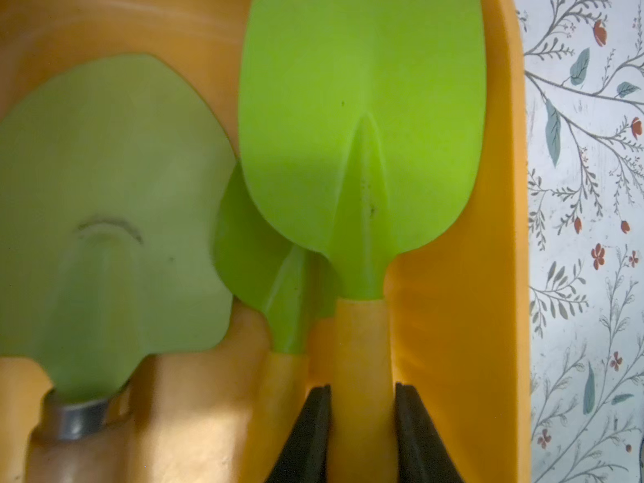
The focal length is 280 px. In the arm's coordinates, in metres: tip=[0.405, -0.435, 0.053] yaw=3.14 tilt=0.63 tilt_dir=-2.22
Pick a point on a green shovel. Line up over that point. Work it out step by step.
Green shovel: at (361, 126)
Spot straight below the gripper: (358, 399)
Offset right in the picture ~ -0.005 m
Offset up in the picture ~ 0.082 m
Picture right, in the arm's axes = (cos(yaw), sin(yaw)) = (cos(3.14), sin(3.14)) = (-1.000, 0.002)
Picture up, in the arm's axes = (-sin(yaw), cos(yaw)) = (-0.002, -1.000)
Move = offset right * picture right + offset up * picture up = -0.005 * (-1.000, 0.002) + 0.082 * (-0.002, -1.000) = (0.005, -0.082) m
Target = tip + move = (0.405, -0.435) + (0.005, -0.082) = (0.410, -0.517) m
Length of the move = sqrt(0.005**2 + (-0.082)**2) = 0.082 m
Already lined up (within 0.02 m)? 0.082 >= 0.02, so no
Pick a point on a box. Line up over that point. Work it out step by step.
Box: at (498, 296)
Spot straight below the gripper: (358, 399)
Offset right in the picture ~ 0.033 m
Offset up in the picture ~ 0.035 m
Picture right, in the arm's axes = (cos(yaw), sin(yaw)) = (cos(3.14), sin(3.14)) = (-1.000, 0.002)
Picture up, in the arm's axes = (-sin(yaw), cos(yaw)) = (-0.002, -1.000)
Move = offset right * picture right + offset up * picture up = 0.033 * (-1.000, 0.002) + 0.035 * (-0.002, -1.000) = (-0.033, -0.035) m
Target = tip + move = (0.405, -0.435) + (-0.033, -0.035) = (0.372, -0.470) m
Length of the move = sqrt((-0.033)**2 + (-0.035)**2) = 0.048 m
Already lined up (within 0.02 m)? 0.048 >= 0.02, so no
